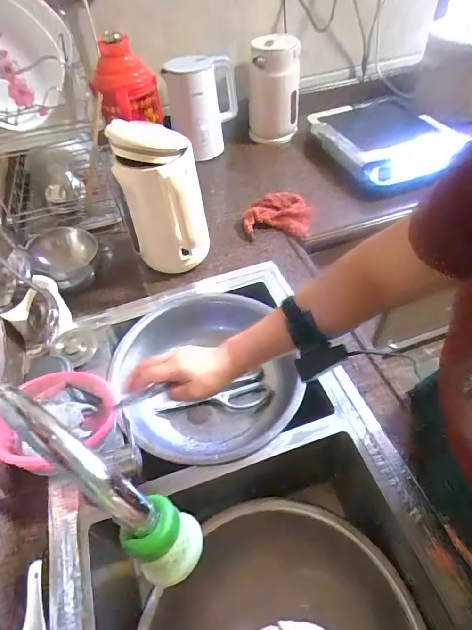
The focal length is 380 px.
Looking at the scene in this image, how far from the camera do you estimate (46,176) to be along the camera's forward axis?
2.849 ft

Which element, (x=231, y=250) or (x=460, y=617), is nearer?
(x=460, y=617)

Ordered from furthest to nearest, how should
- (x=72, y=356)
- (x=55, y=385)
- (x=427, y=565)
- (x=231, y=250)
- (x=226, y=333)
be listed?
1. (x=231, y=250)
2. (x=226, y=333)
3. (x=72, y=356)
4. (x=55, y=385)
5. (x=427, y=565)

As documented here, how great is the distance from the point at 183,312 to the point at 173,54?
700mm

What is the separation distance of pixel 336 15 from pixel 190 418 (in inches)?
47.62

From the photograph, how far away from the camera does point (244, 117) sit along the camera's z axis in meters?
1.117

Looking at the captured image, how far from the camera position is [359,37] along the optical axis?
1.191 meters

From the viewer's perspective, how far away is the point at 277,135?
3.849ft

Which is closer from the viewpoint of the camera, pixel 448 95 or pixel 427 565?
pixel 427 565

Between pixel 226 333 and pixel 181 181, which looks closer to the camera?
pixel 181 181

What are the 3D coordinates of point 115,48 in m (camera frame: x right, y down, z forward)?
(-0.235, -0.519, 0.735)

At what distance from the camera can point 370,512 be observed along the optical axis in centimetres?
55.7

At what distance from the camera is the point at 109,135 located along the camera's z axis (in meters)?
0.607

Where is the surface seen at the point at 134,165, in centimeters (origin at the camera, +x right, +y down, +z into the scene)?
(-16.8, -24.8, 62.8)

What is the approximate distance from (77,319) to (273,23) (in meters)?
1.021

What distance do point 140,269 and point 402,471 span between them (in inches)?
23.69

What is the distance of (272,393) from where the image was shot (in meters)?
0.720

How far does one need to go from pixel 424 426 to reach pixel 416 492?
9.7cm

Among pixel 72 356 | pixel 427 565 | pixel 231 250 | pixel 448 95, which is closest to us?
pixel 427 565

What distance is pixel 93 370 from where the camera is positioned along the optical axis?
666 mm

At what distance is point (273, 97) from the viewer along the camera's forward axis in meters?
1.121

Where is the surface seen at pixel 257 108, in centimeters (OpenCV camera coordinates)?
(6.3, -60.4, 110.5)

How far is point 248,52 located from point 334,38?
277 mm
